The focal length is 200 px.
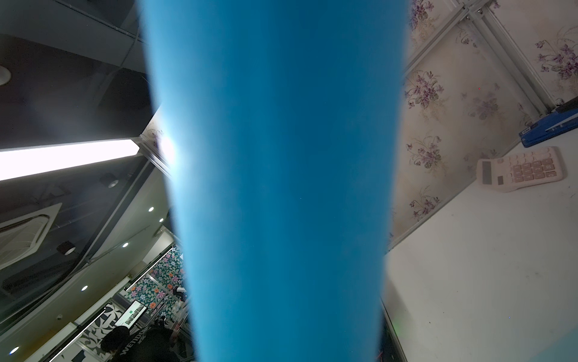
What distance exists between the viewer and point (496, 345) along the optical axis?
36.3cm

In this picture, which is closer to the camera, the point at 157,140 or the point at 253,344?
the point at 253,344

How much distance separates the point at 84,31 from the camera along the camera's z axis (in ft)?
5.70

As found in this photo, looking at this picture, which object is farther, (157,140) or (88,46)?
(88,46)

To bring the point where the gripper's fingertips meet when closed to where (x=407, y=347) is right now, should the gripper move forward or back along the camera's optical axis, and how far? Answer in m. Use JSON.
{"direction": "forward", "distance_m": 0.375}

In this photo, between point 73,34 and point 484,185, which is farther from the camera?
point 73,34

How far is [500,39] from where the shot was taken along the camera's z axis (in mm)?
596

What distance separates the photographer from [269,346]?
0.308 feet

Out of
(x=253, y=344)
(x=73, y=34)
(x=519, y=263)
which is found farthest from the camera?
(x=73, y=34)

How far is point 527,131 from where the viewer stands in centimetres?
57.2

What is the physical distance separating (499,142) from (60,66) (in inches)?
132.32

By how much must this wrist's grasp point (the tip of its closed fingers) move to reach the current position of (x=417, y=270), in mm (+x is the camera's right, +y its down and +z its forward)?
(364, 191, 487)

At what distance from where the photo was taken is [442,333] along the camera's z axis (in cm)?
43.6

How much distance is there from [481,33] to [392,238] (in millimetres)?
679

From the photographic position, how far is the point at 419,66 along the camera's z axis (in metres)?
0.66

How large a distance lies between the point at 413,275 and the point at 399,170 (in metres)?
0.34

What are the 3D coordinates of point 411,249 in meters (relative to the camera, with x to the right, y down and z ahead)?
(0.387, 0.207, 0.650)

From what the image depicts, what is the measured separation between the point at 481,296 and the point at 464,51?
26.03 inches

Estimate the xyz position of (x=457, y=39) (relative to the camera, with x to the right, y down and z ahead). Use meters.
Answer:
(0.522, -0.410, 0.633)

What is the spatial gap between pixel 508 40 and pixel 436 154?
0.34 meters

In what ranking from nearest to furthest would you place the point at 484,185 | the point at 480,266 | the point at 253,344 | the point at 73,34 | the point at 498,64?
the point at 253,344 → the point at 480,266 → the point at 484,185 → the point at 498,64 → the point at 73,34

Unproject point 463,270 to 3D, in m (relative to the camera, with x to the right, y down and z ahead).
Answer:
(0.416, 0.204, 0.490)

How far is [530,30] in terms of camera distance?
538 mm

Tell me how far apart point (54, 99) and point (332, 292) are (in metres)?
3.31

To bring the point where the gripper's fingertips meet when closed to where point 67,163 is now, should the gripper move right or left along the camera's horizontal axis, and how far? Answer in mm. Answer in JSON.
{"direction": "left", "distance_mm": 551}

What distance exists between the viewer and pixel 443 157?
720 mm

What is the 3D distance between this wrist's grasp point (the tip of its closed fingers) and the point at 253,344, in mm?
30
